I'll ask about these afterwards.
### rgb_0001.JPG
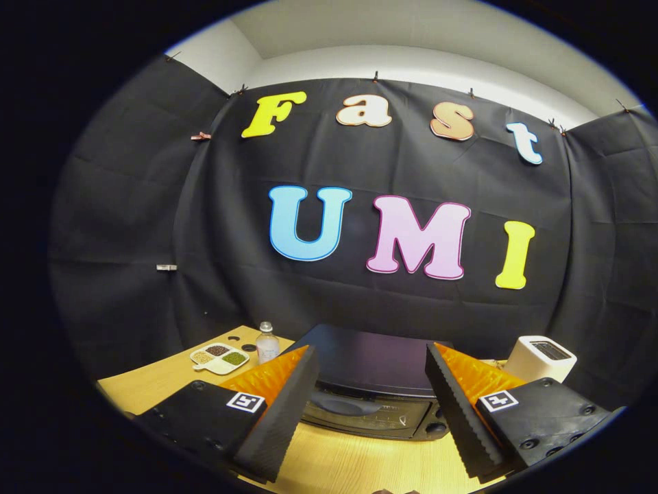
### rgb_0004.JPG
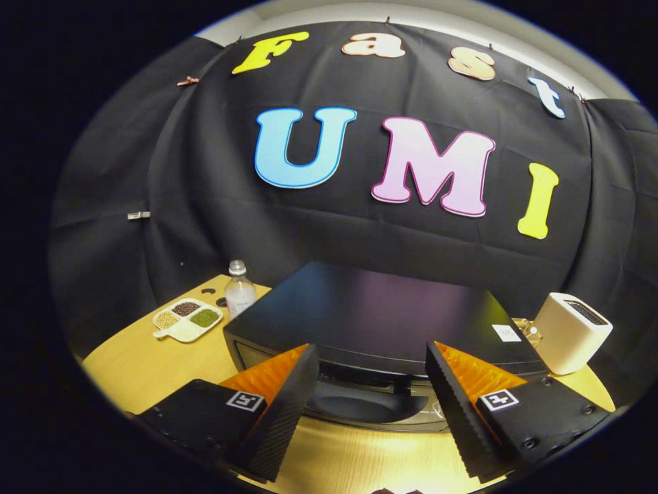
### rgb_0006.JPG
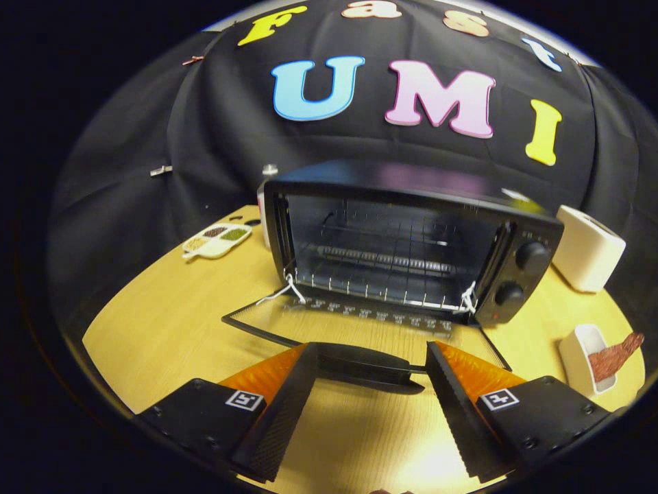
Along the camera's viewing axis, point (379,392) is 18.3 cm out.
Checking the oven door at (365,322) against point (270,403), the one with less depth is point (270,403).
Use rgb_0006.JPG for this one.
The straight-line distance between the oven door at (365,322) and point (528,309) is 27.5 cm.
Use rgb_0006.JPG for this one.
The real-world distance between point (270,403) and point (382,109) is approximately 78.3 cm.
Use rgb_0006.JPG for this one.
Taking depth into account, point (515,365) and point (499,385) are 20.5 cm apart.
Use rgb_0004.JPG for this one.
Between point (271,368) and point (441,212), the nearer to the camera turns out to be point (271,368).
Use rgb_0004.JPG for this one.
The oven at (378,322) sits 21.1 cm from the camera.
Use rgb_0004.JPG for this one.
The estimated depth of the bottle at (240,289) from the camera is 35.3 cm.
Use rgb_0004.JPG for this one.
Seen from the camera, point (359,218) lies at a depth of 65.0 cm.
